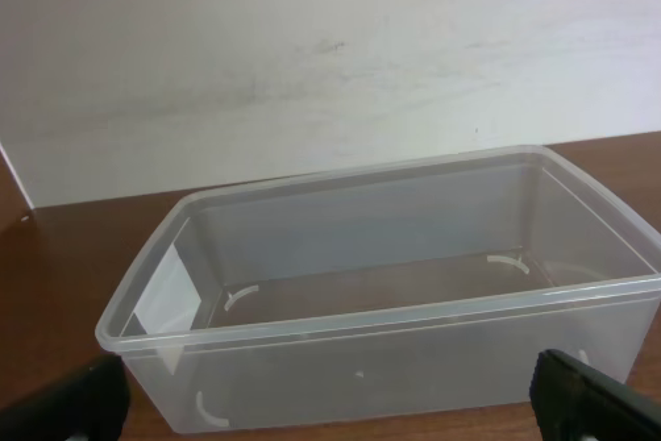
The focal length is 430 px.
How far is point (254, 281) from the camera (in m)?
0.419
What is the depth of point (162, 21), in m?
0.554
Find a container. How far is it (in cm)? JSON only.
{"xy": [362, 294], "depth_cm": 38.1}
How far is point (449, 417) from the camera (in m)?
0.266
